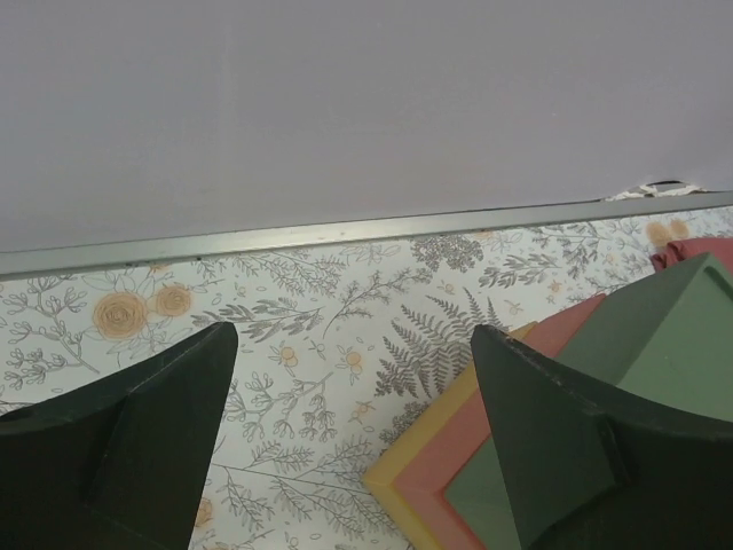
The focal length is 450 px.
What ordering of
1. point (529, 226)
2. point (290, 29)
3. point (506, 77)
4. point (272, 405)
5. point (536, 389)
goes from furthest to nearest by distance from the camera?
point (529, 226) > point (272, 405) > point (506, 77) > point (290, 29) > point (536, 389)

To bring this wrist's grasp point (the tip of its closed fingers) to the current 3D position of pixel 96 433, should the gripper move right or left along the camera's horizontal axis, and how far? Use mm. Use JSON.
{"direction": "left", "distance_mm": 41}

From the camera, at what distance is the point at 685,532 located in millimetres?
58

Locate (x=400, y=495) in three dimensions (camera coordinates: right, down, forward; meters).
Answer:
(0.027, 0.139, 0.287)

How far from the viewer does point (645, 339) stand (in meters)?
0.210

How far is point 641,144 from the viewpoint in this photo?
0.478 m

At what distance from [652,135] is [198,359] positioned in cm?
52.3

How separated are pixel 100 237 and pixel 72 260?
0.028 metres

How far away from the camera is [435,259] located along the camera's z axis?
457 mm

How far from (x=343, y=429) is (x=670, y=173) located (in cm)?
53.8

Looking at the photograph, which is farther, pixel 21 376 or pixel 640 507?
pixel 21 376

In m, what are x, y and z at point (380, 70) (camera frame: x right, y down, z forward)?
(0.015, -0.132, 0.283)

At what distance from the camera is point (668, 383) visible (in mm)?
201

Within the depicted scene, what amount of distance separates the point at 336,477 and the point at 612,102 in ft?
1.288

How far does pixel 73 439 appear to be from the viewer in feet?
0.218

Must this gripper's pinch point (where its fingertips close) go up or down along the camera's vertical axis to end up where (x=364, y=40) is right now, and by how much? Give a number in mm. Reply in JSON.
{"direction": "up", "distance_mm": 154}

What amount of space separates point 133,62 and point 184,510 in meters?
0.218

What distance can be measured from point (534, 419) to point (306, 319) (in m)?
0.310

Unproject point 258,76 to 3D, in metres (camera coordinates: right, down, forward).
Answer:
(-0.058, -0.119, 0.262)

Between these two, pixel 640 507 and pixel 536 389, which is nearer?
pixel 640 507

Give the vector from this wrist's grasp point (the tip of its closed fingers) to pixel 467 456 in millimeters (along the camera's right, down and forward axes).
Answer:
(61, 78, 93)

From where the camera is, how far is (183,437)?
4.24 inches

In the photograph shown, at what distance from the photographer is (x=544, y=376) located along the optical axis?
0.097 meters

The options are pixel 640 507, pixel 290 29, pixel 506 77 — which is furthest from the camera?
pixel 506 77

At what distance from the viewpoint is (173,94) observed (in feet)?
0.841

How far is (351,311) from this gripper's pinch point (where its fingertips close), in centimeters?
26.3

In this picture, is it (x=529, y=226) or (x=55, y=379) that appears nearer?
(x=55, y=379)
